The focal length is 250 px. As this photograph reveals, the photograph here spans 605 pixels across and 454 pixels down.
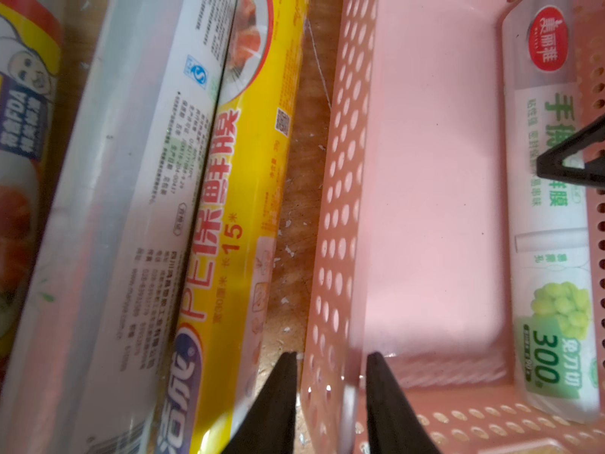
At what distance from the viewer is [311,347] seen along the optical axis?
142 mm

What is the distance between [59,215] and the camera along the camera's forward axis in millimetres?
101

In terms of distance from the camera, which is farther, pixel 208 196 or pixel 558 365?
pixel 558 365

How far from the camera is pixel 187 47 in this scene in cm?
11.3

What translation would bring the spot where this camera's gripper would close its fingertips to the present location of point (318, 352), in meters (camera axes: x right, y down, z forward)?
(-0.001, 0.012, 0.034)

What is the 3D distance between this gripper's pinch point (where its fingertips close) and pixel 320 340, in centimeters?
3.2

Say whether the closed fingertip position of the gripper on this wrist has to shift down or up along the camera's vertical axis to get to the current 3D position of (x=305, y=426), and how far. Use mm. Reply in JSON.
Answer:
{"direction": "down", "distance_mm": 62}

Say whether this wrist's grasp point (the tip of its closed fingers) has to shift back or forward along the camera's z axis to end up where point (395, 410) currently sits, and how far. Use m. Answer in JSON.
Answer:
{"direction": "back", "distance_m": 0.030}

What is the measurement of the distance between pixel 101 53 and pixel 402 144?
17.3 centimetres

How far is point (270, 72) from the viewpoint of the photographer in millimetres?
125

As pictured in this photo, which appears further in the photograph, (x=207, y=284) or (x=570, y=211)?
(x=570, y=211)

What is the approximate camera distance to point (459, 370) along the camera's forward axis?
0.182 meters

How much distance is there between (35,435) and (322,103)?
0.193 metres

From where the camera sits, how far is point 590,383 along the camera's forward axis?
6.03 inches

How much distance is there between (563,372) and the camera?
157 mm

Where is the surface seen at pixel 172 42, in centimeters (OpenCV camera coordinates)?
(-5.4, -7.2, 11.0)

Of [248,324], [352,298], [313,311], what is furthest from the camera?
[313,311]

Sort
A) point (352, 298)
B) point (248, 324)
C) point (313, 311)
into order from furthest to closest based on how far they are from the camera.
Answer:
point (313, 311)
point (248, 324)
point (352, 298)

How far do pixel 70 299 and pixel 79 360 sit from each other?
1.9 cm

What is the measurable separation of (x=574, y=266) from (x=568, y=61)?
14.3 cm

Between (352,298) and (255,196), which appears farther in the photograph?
(255,196)

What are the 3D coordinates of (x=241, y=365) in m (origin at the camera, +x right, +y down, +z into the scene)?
(-0.026, 0.057, 0.116)

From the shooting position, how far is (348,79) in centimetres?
14.4

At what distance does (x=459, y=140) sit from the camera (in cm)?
19.7

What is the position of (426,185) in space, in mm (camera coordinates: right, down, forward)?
(96, -30, 187)

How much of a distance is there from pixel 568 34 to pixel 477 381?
256mm

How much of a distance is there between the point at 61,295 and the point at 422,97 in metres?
0.234
